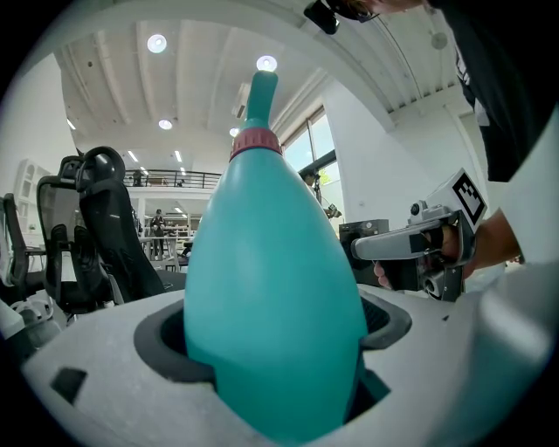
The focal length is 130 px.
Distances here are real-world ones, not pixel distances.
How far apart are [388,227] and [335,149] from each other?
2054 mm

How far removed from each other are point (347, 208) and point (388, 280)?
2680mm

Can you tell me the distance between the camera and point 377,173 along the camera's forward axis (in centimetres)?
191.5

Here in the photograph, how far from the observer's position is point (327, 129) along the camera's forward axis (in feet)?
10.197

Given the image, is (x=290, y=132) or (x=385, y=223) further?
(x=290, y=132)

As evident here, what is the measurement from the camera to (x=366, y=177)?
6.921 ft

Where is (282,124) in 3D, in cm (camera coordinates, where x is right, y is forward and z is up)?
(10.8, 423.7, 370.5)

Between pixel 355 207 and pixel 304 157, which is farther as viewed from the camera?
pixel 304 157

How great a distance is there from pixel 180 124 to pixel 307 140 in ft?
18.179

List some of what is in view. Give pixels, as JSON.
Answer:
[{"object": "spray bottle", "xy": [272, 262]}]

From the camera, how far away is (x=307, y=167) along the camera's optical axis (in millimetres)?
3769

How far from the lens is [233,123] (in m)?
4.669

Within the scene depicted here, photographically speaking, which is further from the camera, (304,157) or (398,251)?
(304,157)

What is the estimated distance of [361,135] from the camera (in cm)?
205.1

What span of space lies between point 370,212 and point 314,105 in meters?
3.586

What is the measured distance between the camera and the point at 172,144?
443.2cm

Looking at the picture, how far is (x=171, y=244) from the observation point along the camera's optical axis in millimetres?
1395

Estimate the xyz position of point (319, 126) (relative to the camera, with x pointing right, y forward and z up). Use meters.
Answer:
(1.200, 3.378, 2.960)
